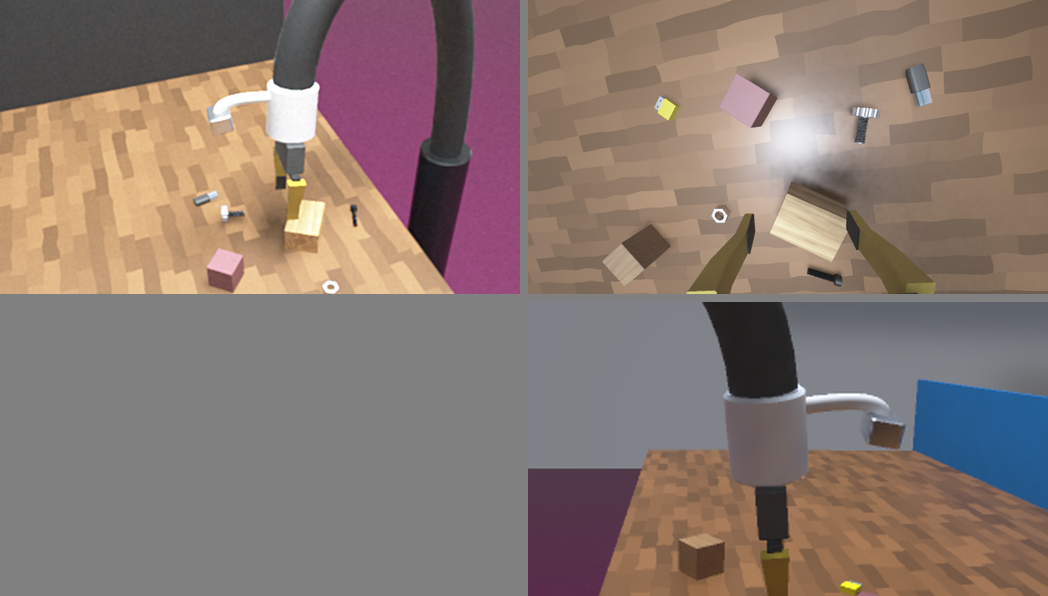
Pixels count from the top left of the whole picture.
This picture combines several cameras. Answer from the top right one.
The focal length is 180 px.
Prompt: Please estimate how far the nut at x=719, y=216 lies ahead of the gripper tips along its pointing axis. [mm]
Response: Still 87 mm.

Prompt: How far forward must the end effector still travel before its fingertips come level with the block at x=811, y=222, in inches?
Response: 1.4 in forward.

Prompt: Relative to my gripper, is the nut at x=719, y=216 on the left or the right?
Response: My answer: left.

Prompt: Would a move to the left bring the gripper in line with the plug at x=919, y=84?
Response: nope

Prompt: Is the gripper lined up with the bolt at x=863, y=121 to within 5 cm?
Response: nope

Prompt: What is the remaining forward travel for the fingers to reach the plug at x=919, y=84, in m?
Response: Around 0.059 m to go.

